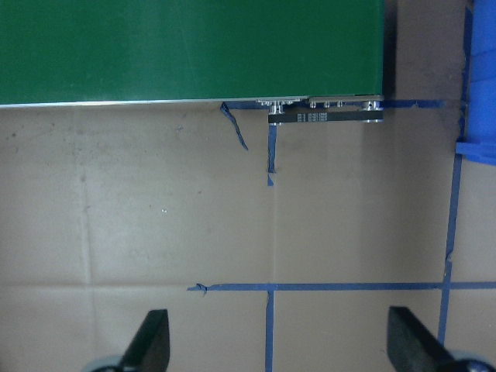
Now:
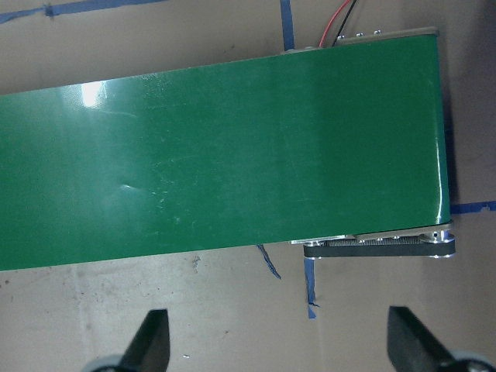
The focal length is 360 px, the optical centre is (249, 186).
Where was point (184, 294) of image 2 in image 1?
[166, 157]
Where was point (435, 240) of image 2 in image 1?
[368, 108]
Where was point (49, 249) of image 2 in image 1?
[61, 88]
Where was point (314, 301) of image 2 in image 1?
[273, 170]
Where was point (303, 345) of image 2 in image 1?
[261, 207]
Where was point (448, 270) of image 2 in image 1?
[381, 153]
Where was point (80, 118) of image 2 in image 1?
out of view
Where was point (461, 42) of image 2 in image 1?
out of view
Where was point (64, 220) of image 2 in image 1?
[75, 65]
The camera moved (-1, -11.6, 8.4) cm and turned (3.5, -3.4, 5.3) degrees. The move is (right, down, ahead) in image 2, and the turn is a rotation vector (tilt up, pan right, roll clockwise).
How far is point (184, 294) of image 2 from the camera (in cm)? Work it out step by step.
Same point in image 1: (166, 157)
Lens distortion: small
Without the rotation = (166, 157) rotated by (-3.5, 3.4, -5.3) degrees = (187, 186)
Disparity in y = 186 - 294 = -108 px
Pixels from centre = 186 - 186 = 0 px
Depth = (focal length × move down - pixels from centre × move ahead) / disparity = (360 × (-11.6) - 0 × 8.4) / (-108) = (-4176 - 0) / (-108) = -4176 / (-108) = 38.7 cm
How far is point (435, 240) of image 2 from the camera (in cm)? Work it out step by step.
Same point in image 1: (368, 108)
Lens distortion: small
Without the rotation = (368, 108) rotated by (-3.5, 3.4, -5.3) degrees = (384, 118)
Disparity in y = 118 - 240 = -122 px
Pixels from centre = 118 - 186 = -68 px
Depth = (focal length × move down - pixels from centre × move ahead) / disparity = (360 × (-11.6) - (-68) × 8.4) / (-122) = (-4176 - (-571.2)) / (-122) = -3604.8 / (-122) = 29.5 cm
